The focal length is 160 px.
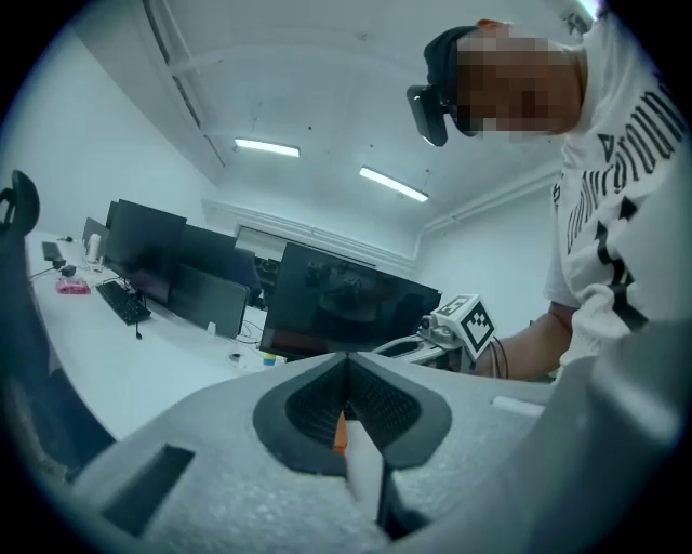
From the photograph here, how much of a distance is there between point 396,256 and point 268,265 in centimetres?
265.7

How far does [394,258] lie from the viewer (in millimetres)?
3614

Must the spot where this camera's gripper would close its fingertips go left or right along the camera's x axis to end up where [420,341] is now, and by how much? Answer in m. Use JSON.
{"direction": "right", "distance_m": 0.107}

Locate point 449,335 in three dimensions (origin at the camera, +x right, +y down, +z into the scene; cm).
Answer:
(13.8, 8.2, 19.1)

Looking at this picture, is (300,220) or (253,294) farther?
(300,220)

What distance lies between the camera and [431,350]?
19.1 cm

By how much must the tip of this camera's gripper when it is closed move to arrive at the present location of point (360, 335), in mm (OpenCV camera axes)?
(42, 158, 433)

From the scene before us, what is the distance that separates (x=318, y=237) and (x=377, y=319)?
3062 millimetres

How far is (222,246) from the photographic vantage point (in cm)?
76.5

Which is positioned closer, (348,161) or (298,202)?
(348,161)

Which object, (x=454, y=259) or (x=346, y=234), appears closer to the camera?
(x=454, y=259)

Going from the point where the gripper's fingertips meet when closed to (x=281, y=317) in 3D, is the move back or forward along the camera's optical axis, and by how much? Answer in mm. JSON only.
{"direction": "forward", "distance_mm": 375}

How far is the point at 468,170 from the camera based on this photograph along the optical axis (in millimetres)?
2047

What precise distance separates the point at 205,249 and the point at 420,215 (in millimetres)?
4181

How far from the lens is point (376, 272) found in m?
0.55

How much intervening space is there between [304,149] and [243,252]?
263.5 centimetres

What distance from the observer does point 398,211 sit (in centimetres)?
369.5

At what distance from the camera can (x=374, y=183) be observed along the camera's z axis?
10.408 ft

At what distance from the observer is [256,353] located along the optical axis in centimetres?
61.1

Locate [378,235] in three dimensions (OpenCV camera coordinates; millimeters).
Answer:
(757, -916, 3674)

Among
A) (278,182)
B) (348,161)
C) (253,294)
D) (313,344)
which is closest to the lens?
(313,344)

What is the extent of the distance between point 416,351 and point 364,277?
35.0cm

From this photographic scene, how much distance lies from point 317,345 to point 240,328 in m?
0.41

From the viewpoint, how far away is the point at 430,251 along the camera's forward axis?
12.095 feet

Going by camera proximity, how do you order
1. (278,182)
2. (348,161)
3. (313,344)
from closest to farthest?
(313,344) → (348,161) → (278,182)

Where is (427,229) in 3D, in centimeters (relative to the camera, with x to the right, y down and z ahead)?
(185.4, -102.6, 342.8)

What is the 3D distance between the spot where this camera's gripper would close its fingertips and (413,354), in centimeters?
12.8
